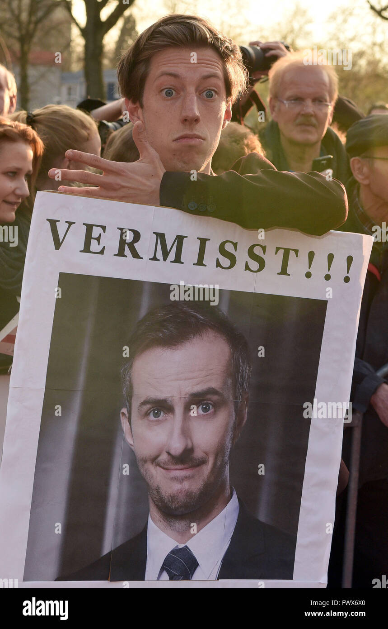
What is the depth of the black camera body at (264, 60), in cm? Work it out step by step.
Edges: (240, 50), (290, 50)
Physical size ≈ 25.0 cm
Size in the image = 290 - 240 = 50 px
Focal length ≈ 680 px
Depth = focal length · physical size / size in the image = 680 · 25.0 / 50 = 340.0 cm
